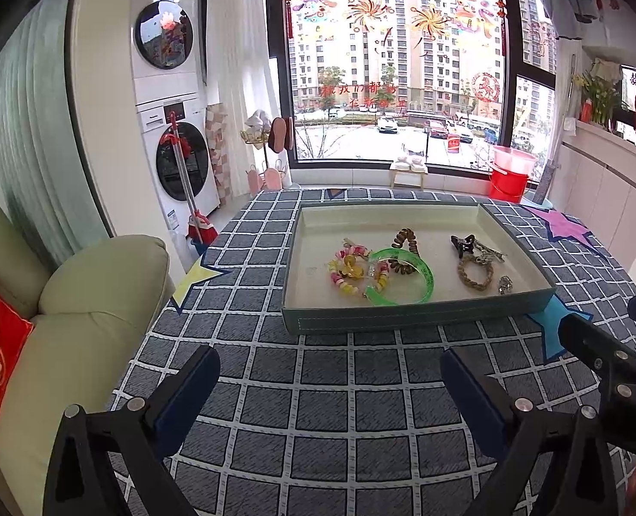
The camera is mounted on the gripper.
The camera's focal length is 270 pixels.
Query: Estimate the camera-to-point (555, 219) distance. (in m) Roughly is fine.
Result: 0.4 meters
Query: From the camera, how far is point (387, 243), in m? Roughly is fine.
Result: 0.3 meters
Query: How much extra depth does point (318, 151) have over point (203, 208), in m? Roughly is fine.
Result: 0.4 meters
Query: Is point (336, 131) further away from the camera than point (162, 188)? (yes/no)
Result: Yes
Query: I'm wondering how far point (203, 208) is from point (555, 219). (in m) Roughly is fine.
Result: 1.8 meters
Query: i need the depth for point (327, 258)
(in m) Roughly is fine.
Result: 0.3 meters
